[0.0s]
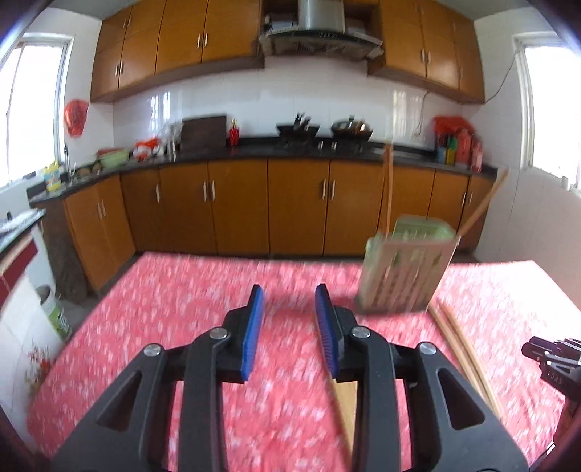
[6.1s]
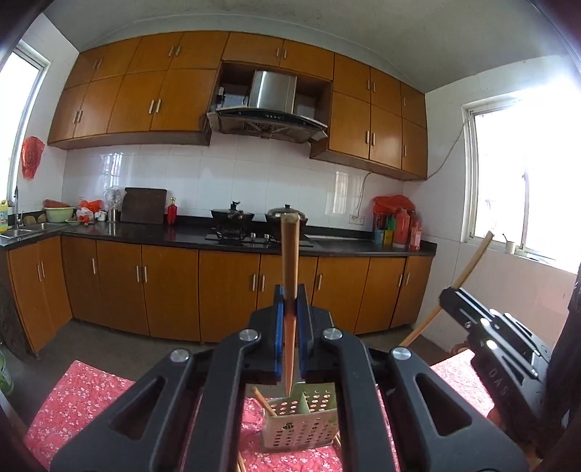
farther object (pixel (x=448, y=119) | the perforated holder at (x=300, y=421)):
pixel (x=448, y=119)
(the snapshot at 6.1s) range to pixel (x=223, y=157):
1.8 m
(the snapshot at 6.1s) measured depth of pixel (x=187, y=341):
1.4 m
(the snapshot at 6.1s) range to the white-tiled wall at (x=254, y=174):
1.8 m
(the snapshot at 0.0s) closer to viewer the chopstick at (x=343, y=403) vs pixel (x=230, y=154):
the chopstick at (x=343, y=403)
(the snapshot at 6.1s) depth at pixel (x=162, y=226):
1.6 m
